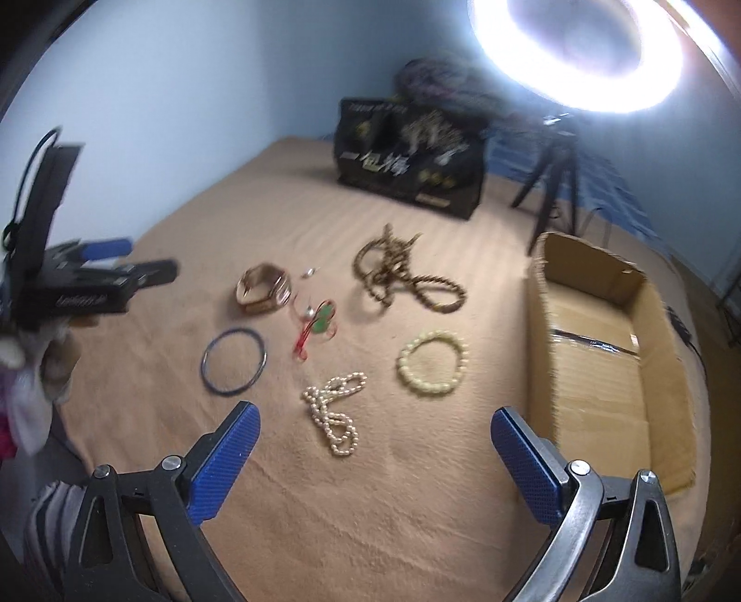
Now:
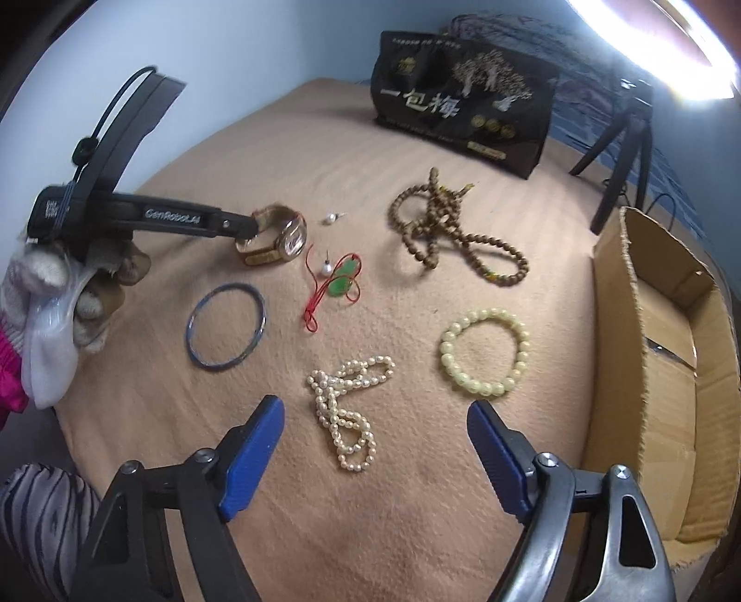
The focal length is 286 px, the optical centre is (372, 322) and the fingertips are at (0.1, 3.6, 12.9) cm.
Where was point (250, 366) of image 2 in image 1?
[258, 389]
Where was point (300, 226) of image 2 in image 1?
[286, 280]
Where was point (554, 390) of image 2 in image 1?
[492, 384]
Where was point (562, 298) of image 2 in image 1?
[496, 315]
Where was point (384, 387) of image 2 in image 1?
[360, 394]
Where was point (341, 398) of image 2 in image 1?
[329, 404]
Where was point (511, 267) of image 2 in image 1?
[452, 297]
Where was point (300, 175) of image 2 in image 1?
[281, 235]
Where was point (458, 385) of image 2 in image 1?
[414, 387]
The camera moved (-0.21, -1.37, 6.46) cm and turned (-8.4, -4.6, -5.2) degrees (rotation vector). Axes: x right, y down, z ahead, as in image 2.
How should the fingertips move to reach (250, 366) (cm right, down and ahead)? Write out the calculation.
Same point in image 1: (258, 389)
Lens distortion: small
Corrected for the turn = (258, 389) rotated by (8.4, 4.6, 5.2) degrees = (282, 336)
Shift in x = 282 - 250 = 32 px
Pixels from centre = 282 - 372 = -90 px
Depth = (focal length * move right - pixels from centre * move ahead) / shift = (286 * (-0.21) - (-90) * 6.46) / 32 = (-60.06 - (-581.4)) / 32 = 521.34 / 32 = 16.3 cm
Right of the camera ~ -7.5 cm
Down from the camera ~ 2.7 cm
Offset = (right, down, depth) - fingertips = (-7.5, 2.7, 16.3) - (0.1, 3.6, 12.9) = (-7.6, -0.9, 3.4) cm
Would the fingertips close on that exact spot? no
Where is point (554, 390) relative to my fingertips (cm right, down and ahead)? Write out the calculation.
Same point in image 1: (492, 384)
Lens distortion: too large to triangulate
Depth ~ 15.3 cm
Right of the camera ~ 11.7 cm
Down from the camera ~ 4.4 cm
Offset = (right, down, depth) - fingertips = (11.7, 4.4, 15.3) - (0.1, 3.6, 12.9) = (11.6, 0.8, 2.4) cm
Would the fingertips close on that exact spot? no
